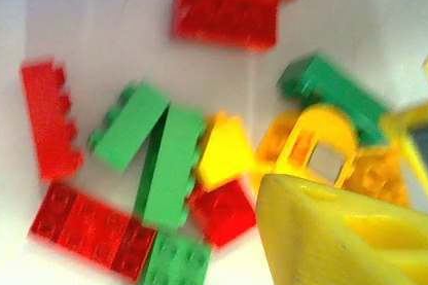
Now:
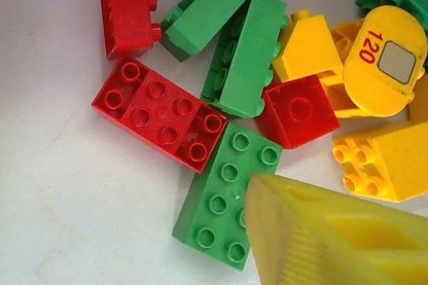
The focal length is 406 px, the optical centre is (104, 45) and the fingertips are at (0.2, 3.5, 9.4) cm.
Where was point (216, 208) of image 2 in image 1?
out of view
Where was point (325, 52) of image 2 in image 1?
[242, 154]
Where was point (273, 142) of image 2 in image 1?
[200, 245]
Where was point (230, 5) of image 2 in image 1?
[149, 120]
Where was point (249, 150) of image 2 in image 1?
[178, 257]
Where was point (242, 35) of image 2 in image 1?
[160, 151]
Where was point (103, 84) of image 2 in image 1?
[36, 213]
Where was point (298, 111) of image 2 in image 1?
[222, 212]
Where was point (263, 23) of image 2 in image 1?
[180, 135]
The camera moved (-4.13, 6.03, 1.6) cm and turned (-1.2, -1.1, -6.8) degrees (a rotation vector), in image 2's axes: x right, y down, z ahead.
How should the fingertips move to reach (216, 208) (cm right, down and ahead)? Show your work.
In image 1: out of view, so can't triangulate
Depth ≈ 19.3 cm
Right of the camera = (x - centre x) · depth / focal length = (216 - 104) · 19.3 / 406 = 5.3 cm
Down from the camera = (y - centre y) · depth / focal length = (208 - 45) · 19.3 / 406 = 7.7 cm
From the fingertips = (right, down, depth) - fingertips = (5.3, 7.7, 19.3) - (0.2, 3.5, 9.4) = (5.1, 4.2, 9.9) cm
Between the fingers? no
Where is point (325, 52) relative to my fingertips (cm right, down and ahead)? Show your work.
In image 1: (242, 154)
Lens distortion: small
With the camera's turn undone = (242, 154) rotated by (1.2, 1.1, 6.8) degrees = (236, 162)
Parallax in y = 162 - 52 = 110 px
Pixels from centre = 162 - 45 = 117 px
Depth = (focal length · move down - pixels from centre · move ahead) / parallax = (406 · 6.03 - 117 · 1.6) / 110 = (2448.18 - 187.2) / 110 = 2260.98 / 110 = 20.6 cm
Right of the camera = (x - centre x) · depth / focal length = (325 - 104) · 20.6 / 406 = 11.2 cm
Down from the camera = (y - centre y) · depth / focal length = (52 - 45) · 20.6 / 406 = 0.4 cm
From the fingertips = (right, down, depth) - fingertips = (11.2, 0.4, 20.6) - (0.2, 3.5, 9.4) = (11.0, -3.1, 11.2) cm
Between the fingers? no
